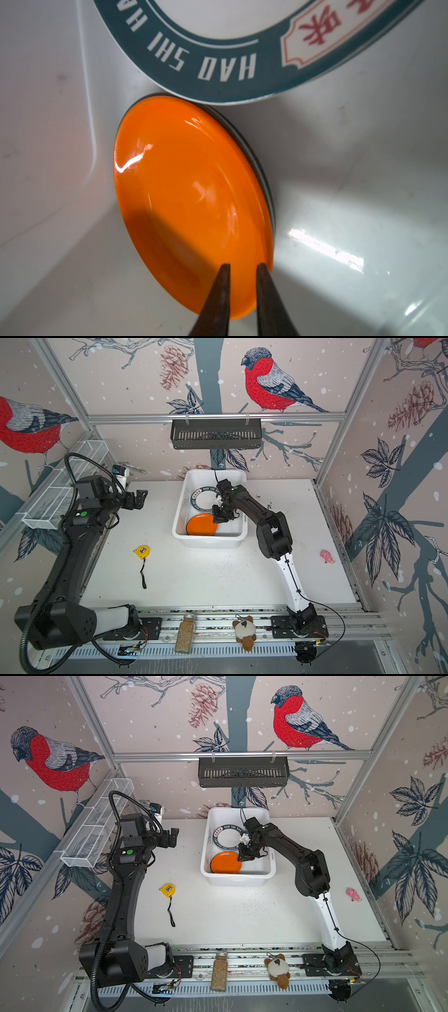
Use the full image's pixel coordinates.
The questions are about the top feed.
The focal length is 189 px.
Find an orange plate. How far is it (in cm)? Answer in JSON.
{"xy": [190, 185], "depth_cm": 13.5}
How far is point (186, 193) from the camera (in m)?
0.139
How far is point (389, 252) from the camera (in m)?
0.102
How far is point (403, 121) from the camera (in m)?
0.084
